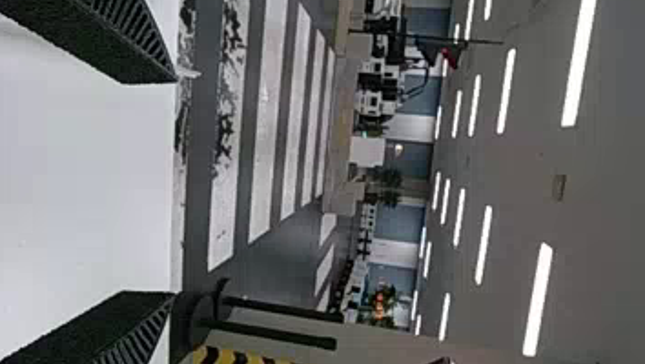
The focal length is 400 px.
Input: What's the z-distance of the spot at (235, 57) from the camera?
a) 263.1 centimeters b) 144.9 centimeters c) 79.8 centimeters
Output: a)
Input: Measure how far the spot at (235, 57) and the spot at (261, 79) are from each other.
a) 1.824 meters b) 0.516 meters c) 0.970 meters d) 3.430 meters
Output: b)
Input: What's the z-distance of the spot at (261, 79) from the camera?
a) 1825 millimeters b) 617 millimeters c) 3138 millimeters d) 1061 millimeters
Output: c)
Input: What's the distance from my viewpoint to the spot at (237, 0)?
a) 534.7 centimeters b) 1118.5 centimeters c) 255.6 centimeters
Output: c)
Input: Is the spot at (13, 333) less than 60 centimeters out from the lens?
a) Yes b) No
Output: a)
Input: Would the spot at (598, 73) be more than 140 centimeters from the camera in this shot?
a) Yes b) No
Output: a)
